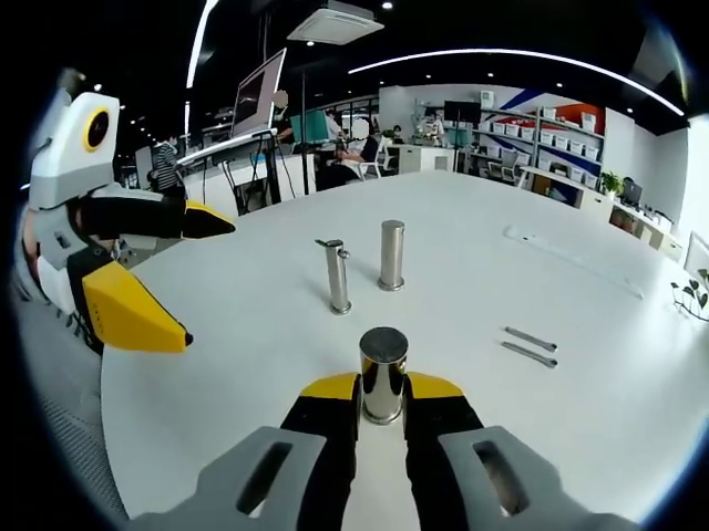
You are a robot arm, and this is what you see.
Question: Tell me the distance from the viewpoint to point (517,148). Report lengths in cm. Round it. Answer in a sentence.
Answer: From the lens, point (517,148) is about 362 cm away.

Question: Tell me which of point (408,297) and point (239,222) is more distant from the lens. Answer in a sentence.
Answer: For point (408,297) versus point (239,222), the deeper object is point (239,222).

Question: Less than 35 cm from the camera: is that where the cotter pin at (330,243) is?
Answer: Yes

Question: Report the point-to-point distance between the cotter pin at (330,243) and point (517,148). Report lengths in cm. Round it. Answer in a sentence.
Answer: The distance of the cotter pin at (330,243) from point (517,148) is about 526 cm.

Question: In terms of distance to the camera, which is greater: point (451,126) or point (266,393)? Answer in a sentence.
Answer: Of the pair point (451,126) and point (266,393), the one farther out is point (451,126).

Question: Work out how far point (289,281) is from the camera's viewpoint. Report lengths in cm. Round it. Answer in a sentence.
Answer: The image puts point (289,281) at a depth of 24 cm.

